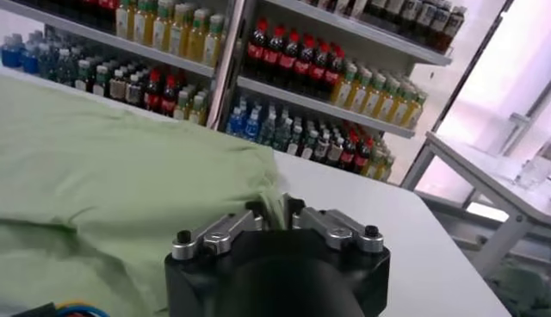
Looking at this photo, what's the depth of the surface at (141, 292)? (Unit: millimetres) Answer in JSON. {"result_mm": 214}
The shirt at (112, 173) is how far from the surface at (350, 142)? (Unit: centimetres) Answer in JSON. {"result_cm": 120.0}
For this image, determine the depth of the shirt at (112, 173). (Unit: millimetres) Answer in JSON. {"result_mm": 320}
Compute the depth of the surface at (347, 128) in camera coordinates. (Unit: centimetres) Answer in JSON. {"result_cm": 151.7}
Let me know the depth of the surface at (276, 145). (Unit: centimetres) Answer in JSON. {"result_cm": 137.8}
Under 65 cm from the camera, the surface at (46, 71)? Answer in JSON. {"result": false}
